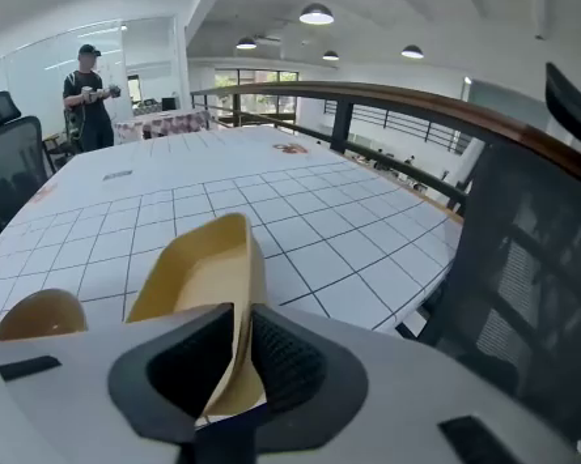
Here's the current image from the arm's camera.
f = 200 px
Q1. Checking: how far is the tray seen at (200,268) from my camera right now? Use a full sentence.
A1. The scene depth at the tray seen at (200,268) is 205 mm.

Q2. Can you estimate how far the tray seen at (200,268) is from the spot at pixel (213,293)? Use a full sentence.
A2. The distance separating the spot at pixel (213,293) and the tray seen at (200,268) is roughly 43 mm.

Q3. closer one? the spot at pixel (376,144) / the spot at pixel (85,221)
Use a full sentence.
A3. Comparing how far the spot at pixel (376,144) and the spot at pixel (85,221) are from the camera, the nearer is the spot at pixel (85,221).

